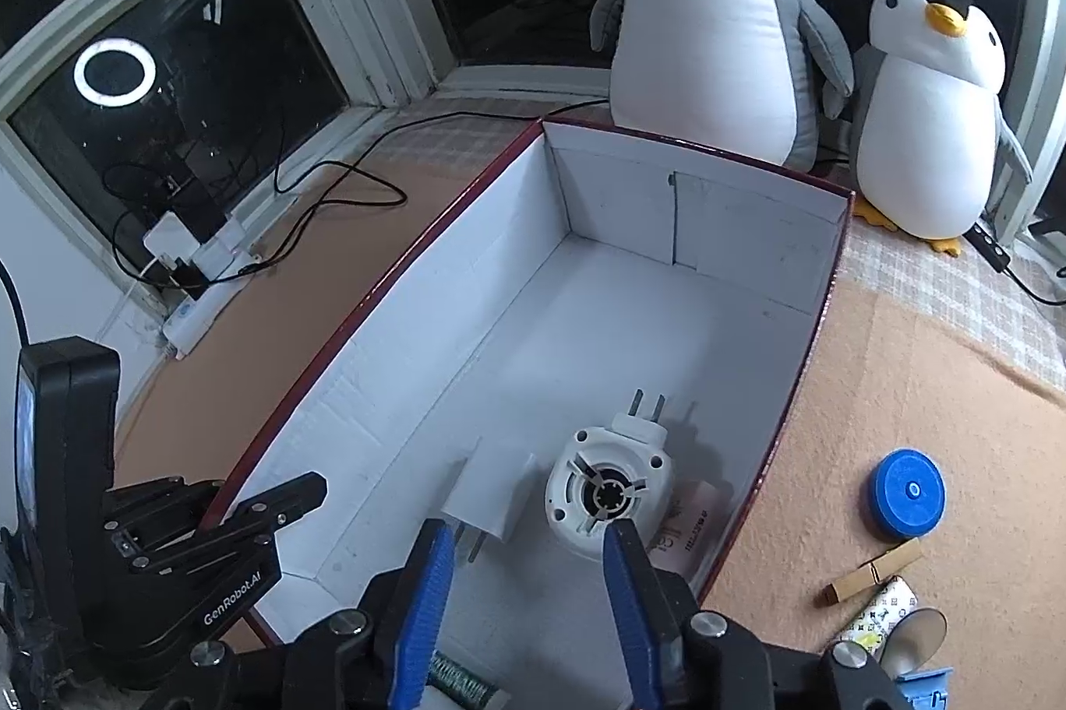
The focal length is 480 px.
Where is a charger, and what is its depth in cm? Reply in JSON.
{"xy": [482, 500], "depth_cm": 24.0}
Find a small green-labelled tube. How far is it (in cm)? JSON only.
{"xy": [464, 688], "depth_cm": 20.8}
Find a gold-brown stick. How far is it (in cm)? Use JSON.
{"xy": [872, 574], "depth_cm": 18.5}
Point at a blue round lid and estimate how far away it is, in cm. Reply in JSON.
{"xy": [908, 493], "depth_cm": 19.5}
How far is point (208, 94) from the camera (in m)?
0.373
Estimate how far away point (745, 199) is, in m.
0.230
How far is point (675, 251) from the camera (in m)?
0.301
